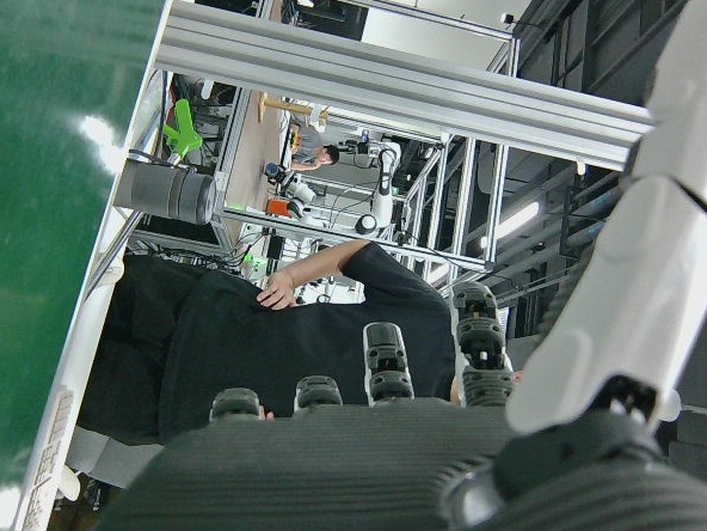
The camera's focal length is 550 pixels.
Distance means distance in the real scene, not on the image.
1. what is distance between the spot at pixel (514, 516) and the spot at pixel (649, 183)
About 7.6 cm.
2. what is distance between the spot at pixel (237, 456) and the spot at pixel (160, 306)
About 116.6 cm.
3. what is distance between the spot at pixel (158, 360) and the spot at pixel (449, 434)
About 117.3 cm.
